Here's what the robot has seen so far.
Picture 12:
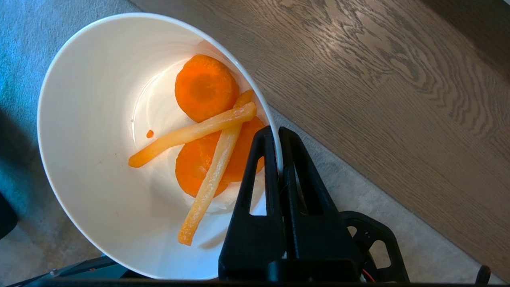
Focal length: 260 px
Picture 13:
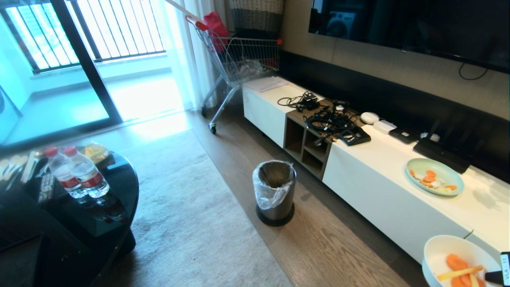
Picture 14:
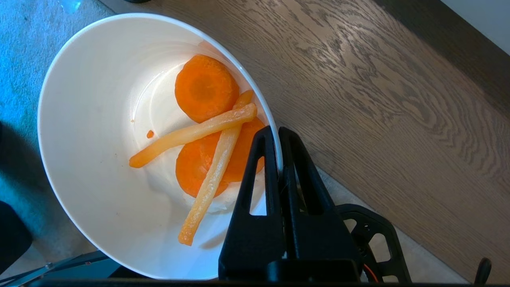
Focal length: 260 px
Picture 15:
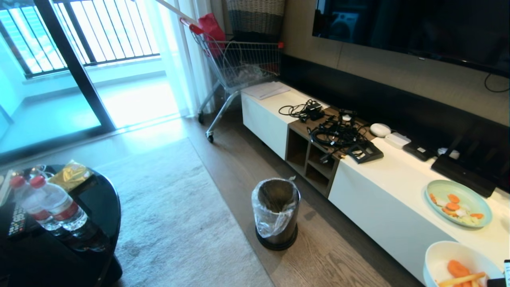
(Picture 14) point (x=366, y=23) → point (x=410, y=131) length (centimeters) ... 32.4
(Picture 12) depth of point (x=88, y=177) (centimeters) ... 14.8
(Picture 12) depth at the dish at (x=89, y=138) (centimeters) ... 15.0
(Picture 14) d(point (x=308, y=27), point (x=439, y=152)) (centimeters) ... 51.9
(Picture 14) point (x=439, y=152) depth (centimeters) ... 73.3
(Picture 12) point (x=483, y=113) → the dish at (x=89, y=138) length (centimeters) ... 90.5
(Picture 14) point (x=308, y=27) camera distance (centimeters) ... 68.8
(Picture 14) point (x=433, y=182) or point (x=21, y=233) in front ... point (x=433, y=182)
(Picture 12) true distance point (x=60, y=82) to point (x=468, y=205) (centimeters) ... 101.5
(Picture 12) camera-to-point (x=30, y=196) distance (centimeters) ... 103.1
